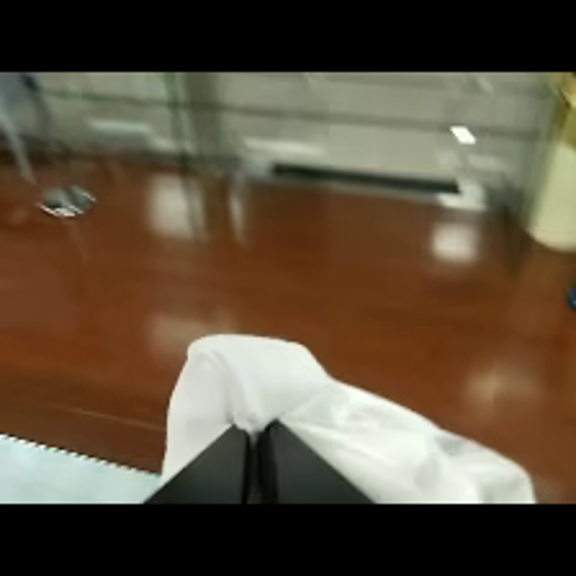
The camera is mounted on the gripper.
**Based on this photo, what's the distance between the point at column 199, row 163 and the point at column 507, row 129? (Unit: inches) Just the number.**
20.3

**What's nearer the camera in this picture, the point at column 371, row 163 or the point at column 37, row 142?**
point at column 371, row 163

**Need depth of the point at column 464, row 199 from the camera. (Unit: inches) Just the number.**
37.3

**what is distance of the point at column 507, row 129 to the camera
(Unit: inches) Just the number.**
33.7

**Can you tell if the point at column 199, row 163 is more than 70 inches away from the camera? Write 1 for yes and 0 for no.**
0

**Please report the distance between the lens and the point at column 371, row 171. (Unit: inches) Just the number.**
38.4

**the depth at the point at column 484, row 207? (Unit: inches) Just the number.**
37.1

